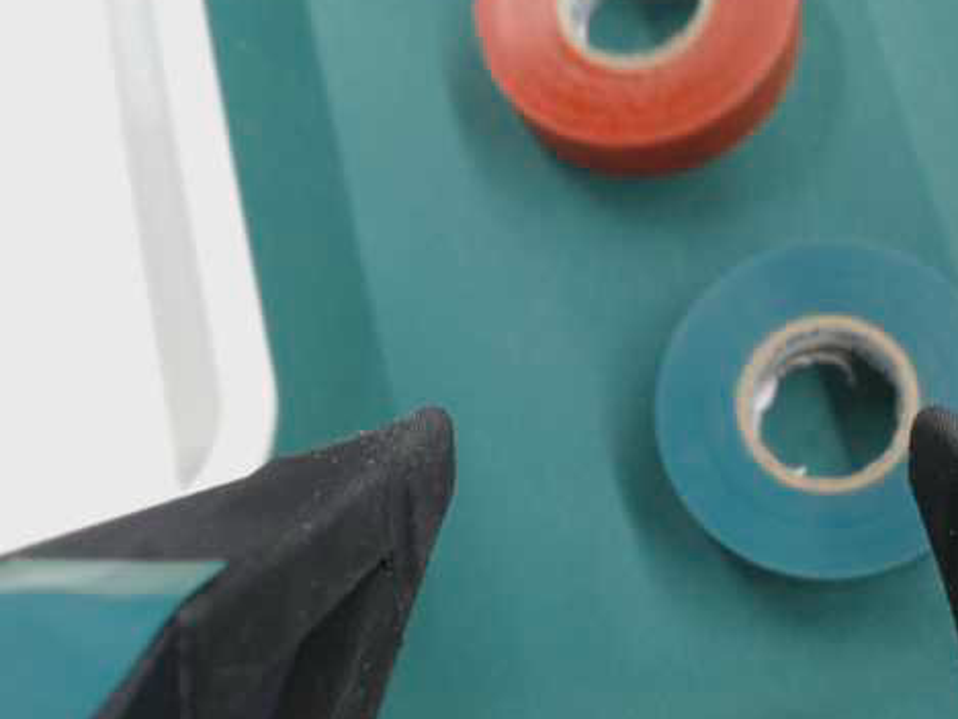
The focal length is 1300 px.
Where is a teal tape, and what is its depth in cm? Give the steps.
Location: (821, 521)
Edges: (738, 555), (902, 255)
Size in the image = √((902 - 738)² + (555 - 255)²) = 342 px
Actual size ≈ 7.1 cm
Distance from the camera = focal length × actual size / size in the image = 1300 × 7.1 / 342 = 27.0 cm
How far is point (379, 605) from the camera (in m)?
0.143
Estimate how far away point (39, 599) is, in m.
0.098
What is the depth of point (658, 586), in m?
0.279
